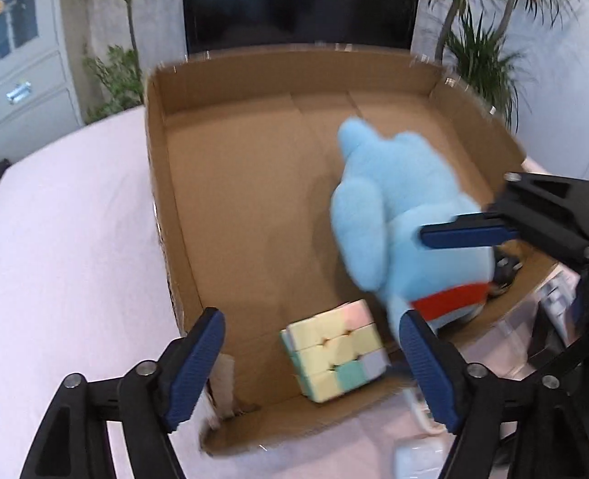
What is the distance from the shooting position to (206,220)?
255 mm

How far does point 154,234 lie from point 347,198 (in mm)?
260

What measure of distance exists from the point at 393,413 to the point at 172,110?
39.4cm

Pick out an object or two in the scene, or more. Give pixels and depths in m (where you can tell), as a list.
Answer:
- pink cloth [44,257]
- light blue plush toy [399,212]: 0.209 m
- white earbud case [417,462]: 0.153 m
- cardboard box [158,184]
- pastel puzzle cube [335,355]: 0.180 m

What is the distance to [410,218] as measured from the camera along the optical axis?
199 mm

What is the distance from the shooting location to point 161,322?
25.8cm

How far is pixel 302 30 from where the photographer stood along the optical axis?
0.931 metres

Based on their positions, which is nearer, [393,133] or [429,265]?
[429,265]

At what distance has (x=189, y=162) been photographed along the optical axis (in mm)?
275

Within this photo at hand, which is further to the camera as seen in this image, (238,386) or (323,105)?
(323,105)

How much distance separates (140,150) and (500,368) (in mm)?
650

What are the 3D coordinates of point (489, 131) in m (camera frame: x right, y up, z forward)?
(0.286, 0.160, 0.318)

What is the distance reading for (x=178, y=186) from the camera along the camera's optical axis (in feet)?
0.865

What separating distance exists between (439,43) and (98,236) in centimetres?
168.7

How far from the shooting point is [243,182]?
274mm

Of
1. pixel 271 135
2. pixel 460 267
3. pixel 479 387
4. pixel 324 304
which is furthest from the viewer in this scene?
pixel 271 135

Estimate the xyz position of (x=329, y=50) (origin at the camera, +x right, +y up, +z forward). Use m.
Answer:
(0.042, 0.240, 0.297)

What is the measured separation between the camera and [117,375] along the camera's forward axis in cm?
21.7
